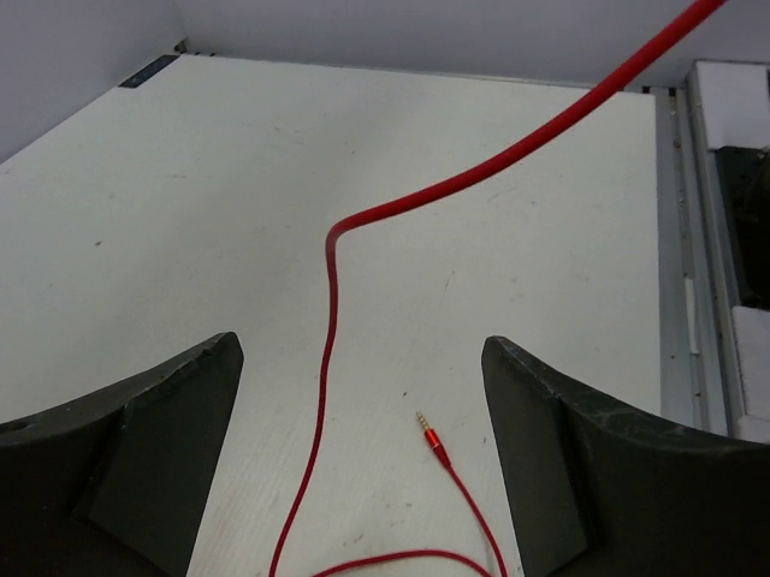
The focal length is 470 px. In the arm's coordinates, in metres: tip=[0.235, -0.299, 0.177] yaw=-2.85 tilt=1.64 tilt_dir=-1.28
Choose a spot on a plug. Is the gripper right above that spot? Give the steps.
Plug: at (424, 423)
Going straight down, the gripper lands at: (388, 517)
Gap right in the picture ≈ 0.023 m
Gap up in the picture ≈ 0.056 m
Picture right, in the arm's axes = (cos(yaw), sin(yaw)) = (cos(-2.85), sin(-2.85)) = (-0.958, -0.287)
Picture up, in the arm's axes = (-sin(yaw), cos(yaw)) = (0.287, -0.958)
Move = gap right * picture right + gap up * picture up = 0.023 * (-0.958, -0.287) + 0.056 * (0.287, -0.958) = (-0.006, -0.060) m
New position = tip + move = (0.235, -0.299) + (-0.006, -0.060) = (0.229, -0.359) m
Length of the move = sqrt((-0.006)^2 + (-0.060)^2) = 0.060 m
Lined up (within 0.02 m)? 0.060 >= 0.02, so no
